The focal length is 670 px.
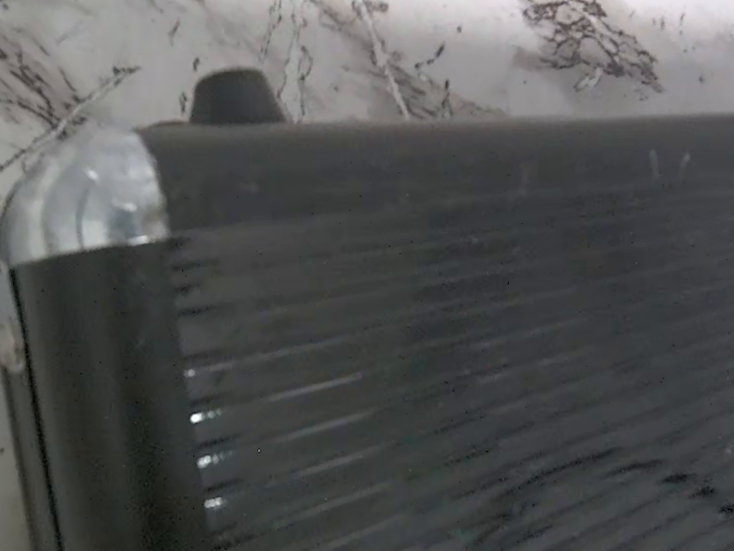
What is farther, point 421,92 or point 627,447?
point 421,92

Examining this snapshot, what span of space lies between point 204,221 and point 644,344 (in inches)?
3.36

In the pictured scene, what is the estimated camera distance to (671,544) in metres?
0.12

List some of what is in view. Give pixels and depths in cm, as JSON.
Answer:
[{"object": "lid", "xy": [609, 406], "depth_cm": 12.0}]

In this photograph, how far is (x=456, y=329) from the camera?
10.1cm

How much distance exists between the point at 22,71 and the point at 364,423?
0.285 feet

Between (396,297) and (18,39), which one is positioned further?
(18,39)

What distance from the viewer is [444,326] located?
100 mm

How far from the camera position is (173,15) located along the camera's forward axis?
0.14 meters

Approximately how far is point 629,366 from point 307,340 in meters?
0.07

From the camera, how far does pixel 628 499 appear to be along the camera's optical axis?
4.71 inches

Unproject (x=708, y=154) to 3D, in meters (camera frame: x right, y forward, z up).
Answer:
(0.063, 0.148, 0.021)

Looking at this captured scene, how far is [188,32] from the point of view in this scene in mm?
137

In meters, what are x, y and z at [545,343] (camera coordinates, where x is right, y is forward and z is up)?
(0.027, 0.113, -0.010)

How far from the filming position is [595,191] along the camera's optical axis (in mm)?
125

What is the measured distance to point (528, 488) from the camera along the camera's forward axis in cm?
10.5

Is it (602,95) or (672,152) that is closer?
(672,152)
